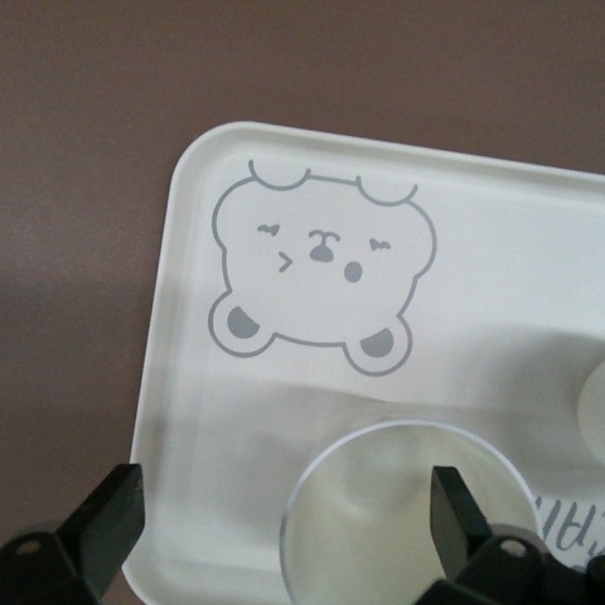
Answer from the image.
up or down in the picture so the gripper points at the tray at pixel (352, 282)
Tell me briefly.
Move the hand up.
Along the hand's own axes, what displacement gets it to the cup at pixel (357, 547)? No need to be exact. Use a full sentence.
It's 26 mm to the right, 39 mm down and 32 mm forward.
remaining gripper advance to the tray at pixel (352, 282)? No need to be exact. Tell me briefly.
Close to 66 mm.
